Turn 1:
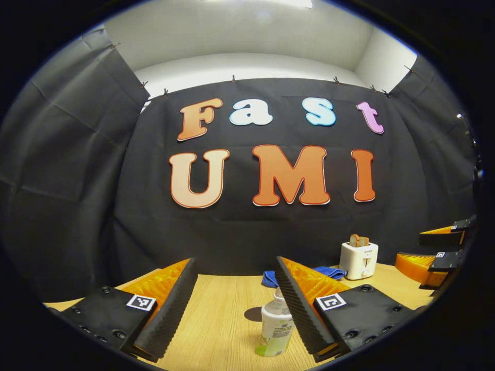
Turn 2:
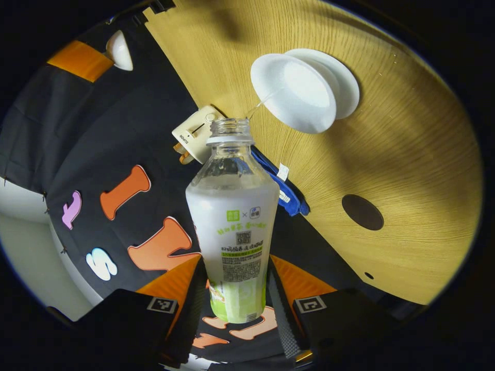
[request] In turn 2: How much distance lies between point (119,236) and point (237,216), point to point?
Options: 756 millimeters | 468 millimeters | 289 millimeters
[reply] 756 millimeters
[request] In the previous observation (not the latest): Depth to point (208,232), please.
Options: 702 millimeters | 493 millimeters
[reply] 702 millimeters
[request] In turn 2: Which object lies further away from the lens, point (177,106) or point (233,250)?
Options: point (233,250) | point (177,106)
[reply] point (177,106)
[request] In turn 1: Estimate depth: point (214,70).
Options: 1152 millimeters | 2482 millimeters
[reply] 1152 millimeters
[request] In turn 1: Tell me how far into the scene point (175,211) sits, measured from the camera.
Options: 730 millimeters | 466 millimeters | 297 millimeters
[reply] 730 millimeters
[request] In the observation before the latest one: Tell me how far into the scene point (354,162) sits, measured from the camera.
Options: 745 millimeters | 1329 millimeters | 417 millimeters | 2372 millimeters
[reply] 745 millimeters
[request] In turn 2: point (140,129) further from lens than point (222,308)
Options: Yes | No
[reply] Yes
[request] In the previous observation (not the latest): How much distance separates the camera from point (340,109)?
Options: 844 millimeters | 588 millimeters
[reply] 844 millimeters
